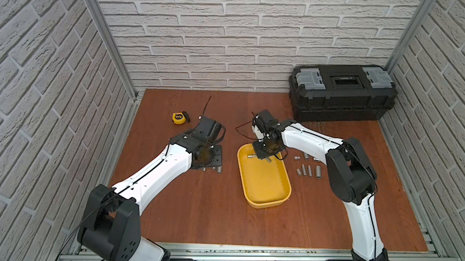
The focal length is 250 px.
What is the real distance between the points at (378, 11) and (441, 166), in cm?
59.4
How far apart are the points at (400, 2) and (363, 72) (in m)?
0.283
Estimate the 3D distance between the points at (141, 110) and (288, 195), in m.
0.765
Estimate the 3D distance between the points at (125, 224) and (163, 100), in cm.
85.9
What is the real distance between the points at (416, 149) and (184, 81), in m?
1.025
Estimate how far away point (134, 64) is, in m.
1.140
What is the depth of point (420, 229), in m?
0.849
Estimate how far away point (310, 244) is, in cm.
81.6
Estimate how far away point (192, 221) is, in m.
0.855
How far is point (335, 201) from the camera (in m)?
0.905
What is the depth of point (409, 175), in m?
1.016
